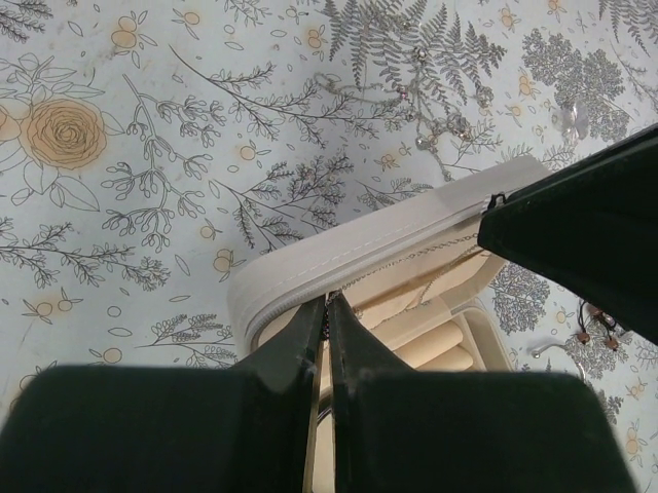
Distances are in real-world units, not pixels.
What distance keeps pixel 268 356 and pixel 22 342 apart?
176 mm

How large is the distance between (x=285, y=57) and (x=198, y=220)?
0.401ft

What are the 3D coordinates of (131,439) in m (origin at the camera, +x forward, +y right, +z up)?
(0.031, -0.016, -0.015)

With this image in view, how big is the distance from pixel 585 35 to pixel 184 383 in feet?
1.51

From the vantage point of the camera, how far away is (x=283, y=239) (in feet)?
0.80

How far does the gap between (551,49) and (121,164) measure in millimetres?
356

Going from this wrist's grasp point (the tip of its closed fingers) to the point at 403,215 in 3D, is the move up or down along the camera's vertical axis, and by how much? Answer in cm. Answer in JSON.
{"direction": "up", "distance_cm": 3.1}

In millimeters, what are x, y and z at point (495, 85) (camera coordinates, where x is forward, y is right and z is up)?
(317, 131, 133)

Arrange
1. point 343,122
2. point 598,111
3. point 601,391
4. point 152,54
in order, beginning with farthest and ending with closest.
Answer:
point 598,111 > point 601,391 > point 343,122 > point 152,54

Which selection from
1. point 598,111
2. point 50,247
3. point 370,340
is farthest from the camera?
point 598,111

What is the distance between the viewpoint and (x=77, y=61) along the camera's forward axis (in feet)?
0.71

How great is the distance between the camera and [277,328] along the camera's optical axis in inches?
5.04

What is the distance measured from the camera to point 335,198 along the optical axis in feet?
0.85

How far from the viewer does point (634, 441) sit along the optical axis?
0.32m

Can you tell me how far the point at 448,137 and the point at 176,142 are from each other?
189 millimetres

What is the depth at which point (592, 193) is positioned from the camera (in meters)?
0.11

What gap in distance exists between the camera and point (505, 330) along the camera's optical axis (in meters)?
0.29

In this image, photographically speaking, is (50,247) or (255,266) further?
(50,247)

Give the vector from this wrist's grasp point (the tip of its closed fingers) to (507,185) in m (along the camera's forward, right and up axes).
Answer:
(0.005, 0.072, 0.044)

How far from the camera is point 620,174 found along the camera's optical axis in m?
0.10

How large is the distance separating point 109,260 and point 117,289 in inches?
0.63

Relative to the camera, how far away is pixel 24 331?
0.20 meters

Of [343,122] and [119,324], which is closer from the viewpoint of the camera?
[119,324]

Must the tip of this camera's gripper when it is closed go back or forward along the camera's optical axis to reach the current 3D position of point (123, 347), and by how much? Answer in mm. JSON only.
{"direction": "forward", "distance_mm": 59}

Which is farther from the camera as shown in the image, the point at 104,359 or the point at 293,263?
the point at 104,359

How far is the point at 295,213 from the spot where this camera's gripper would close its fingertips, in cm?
11.0

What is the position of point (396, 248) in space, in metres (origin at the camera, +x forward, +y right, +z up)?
(0.132, 0.021, 0.001)
